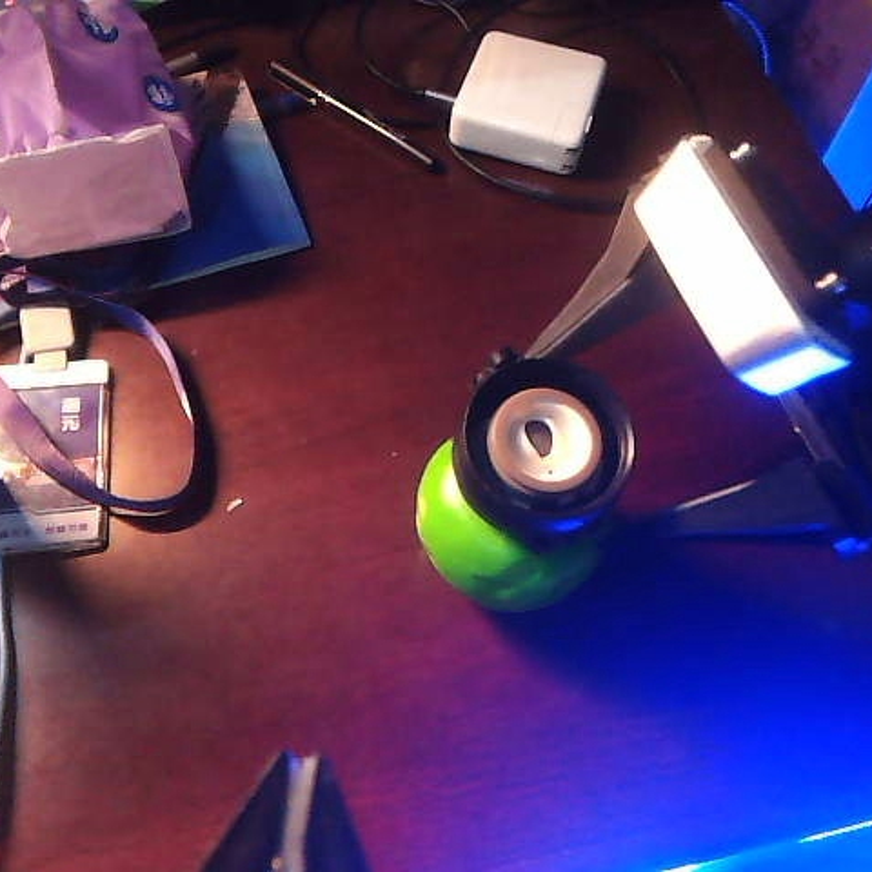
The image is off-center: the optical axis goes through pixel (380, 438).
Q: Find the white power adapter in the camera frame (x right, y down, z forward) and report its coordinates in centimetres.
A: (8.4, -19.6, 48.7)
